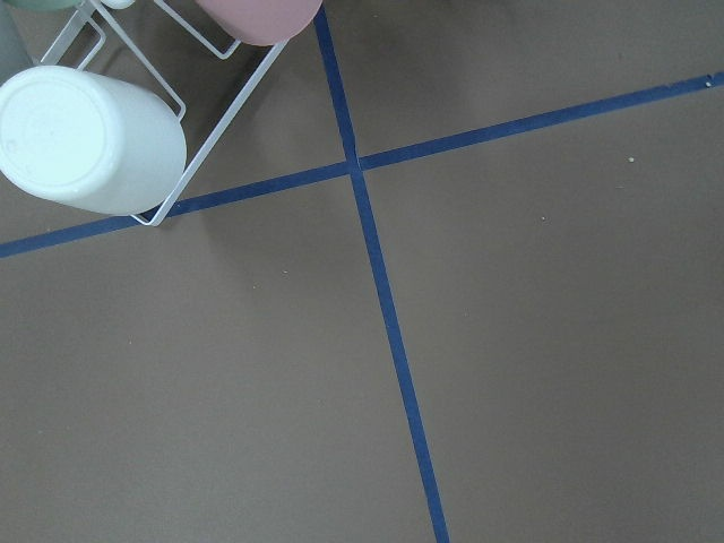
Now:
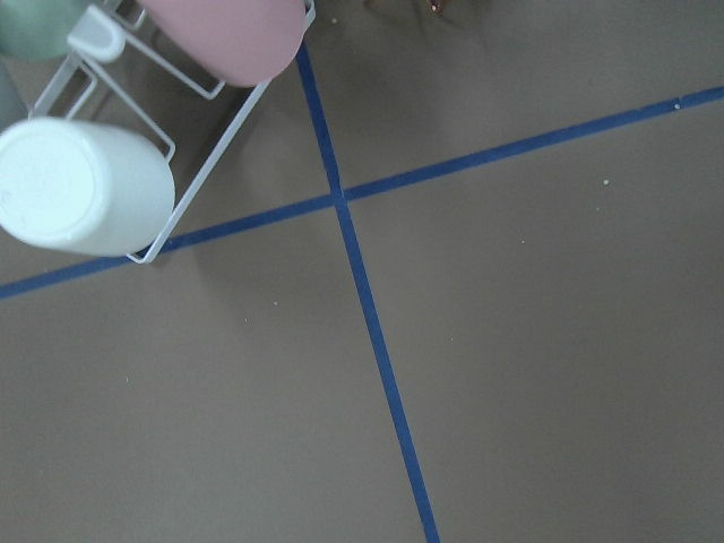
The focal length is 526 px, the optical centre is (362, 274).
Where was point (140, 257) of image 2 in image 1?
[147, 219]
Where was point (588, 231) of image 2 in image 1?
[610, 210]
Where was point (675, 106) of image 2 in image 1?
[707, 84]
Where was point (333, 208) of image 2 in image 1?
[348, 177]
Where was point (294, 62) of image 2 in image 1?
[312, 24]
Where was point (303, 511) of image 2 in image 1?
[307, 484]
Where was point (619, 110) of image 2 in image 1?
[648, 85]
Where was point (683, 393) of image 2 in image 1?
[698, 379]
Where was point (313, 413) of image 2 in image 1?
[320, 386]
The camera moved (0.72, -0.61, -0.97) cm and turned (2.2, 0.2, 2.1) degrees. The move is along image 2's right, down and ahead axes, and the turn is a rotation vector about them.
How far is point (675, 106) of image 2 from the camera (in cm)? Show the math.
In image 1: (707, 84)
Lens distortion: small
Without the rotation = (707, 84) rotated by (-2.2, -0.2, -2.1) degrees = (693, 95)
Disparity in x = 693 - 675 = 18 px
Pixels from centre = 693 - 362 = 331 px
Depth = (focal length × move right - pixels from centre × move ahead) / disparity = (526 × 0.72 - 331 × (-0.97)) / 18 = (378.72 - (-321.07)) / 18 = 699.79 / 18 = 38.9 cm
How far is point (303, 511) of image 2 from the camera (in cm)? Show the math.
In image 1: (307, 484)
Lens distortion: small
Without the rotation = (307, 484) rotated by (-2.2, -0.2, -2.1) degrees = (312, 510)
Disparity in x = 312 - 303 = 9 px, too small to triangulate
Estimated depth ≈ 40.3 cm
